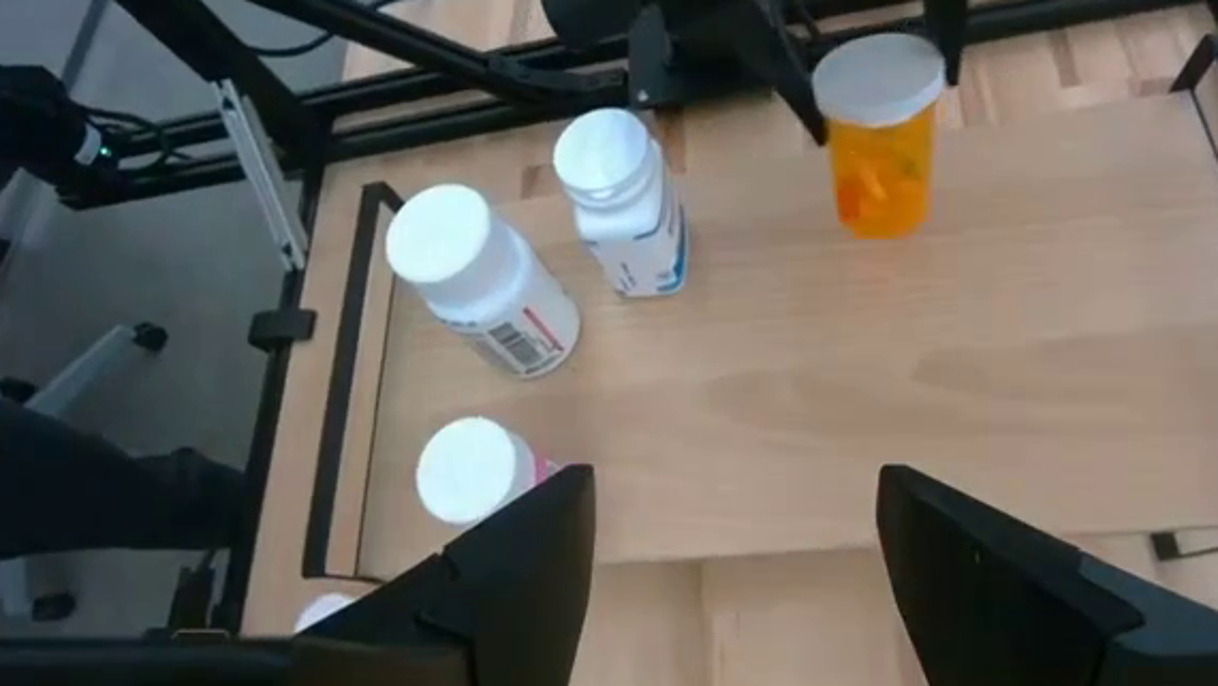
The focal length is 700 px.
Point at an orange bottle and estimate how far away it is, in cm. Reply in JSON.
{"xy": [881, 131], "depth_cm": 24.2}
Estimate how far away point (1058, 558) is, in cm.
7.3
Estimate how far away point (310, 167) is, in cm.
62.4
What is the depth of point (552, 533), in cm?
8.1
